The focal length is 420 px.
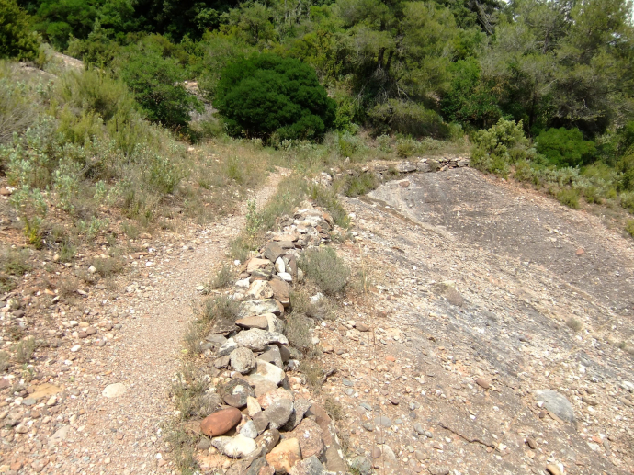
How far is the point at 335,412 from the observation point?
3521 millimetres

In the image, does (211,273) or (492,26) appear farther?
(492,26)

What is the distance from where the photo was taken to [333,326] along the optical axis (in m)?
4.69

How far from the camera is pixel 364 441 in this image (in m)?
3.42

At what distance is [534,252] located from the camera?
896cm

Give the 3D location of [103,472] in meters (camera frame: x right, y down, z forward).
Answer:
(-1.29, 1.42, 2.55)

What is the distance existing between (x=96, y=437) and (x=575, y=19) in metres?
19.7

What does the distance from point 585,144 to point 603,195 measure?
3091 mm

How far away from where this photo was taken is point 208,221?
6.41 metres

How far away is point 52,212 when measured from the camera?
4871 mm

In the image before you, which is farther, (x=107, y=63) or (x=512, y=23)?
(x=512, y=23)

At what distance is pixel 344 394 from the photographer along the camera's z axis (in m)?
3.80

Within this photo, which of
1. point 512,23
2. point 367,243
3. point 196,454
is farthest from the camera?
point 512,23

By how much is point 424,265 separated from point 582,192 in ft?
26.1

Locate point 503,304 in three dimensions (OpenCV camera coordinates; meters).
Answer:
(2.87, 1.04, 6.53)

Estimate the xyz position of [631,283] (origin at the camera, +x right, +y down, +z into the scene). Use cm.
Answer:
(612, 89, 823)

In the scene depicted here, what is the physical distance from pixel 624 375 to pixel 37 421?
253 inches

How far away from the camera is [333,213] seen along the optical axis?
7812 millimetres

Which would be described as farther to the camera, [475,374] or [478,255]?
[478,255]

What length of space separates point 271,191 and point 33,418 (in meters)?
6.13

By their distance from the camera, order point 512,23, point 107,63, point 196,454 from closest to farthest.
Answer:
point 196,454 → point 107,63 → point 512,23

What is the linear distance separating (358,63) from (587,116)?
8.58m

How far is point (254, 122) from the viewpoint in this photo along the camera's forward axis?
12289 mm
